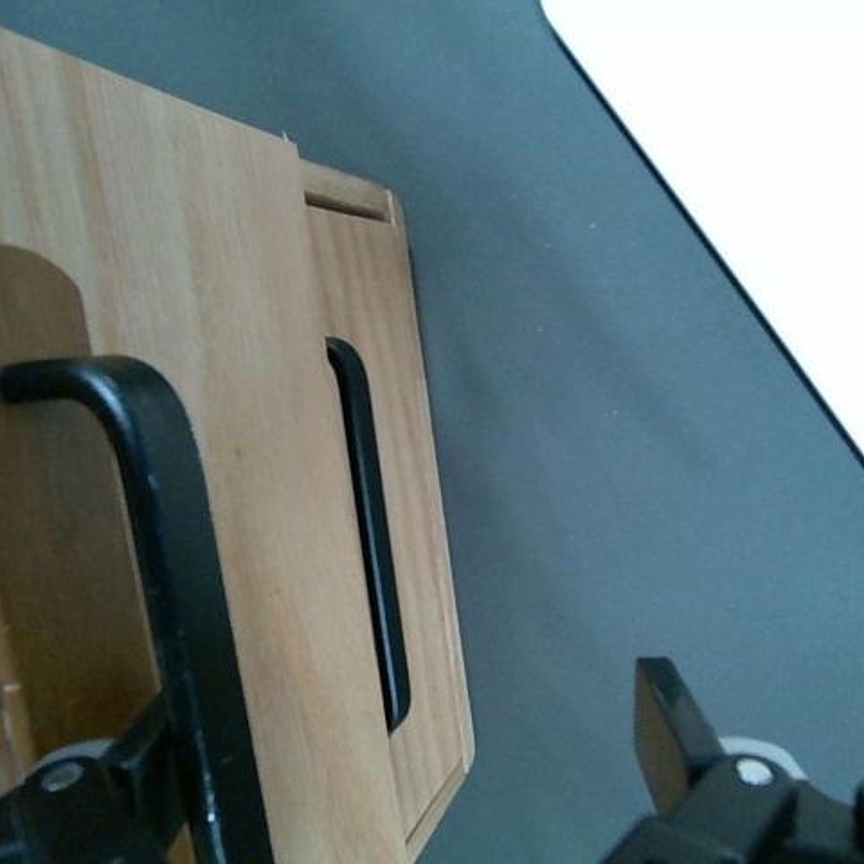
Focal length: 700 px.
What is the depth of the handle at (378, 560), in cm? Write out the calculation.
Real size ≈ 15.8 cm
Opposite edges: (343, 340), (404, 719)
Apparent size = √((404 - 343)² + (719 - 340)²) = 384 px
Distance from the camera = focal length × real size / apparent size = 700 × 15.8 / 384 = 28.8 cm
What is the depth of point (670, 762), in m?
0.109
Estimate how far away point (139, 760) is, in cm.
10.7
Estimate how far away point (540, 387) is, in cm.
37.7
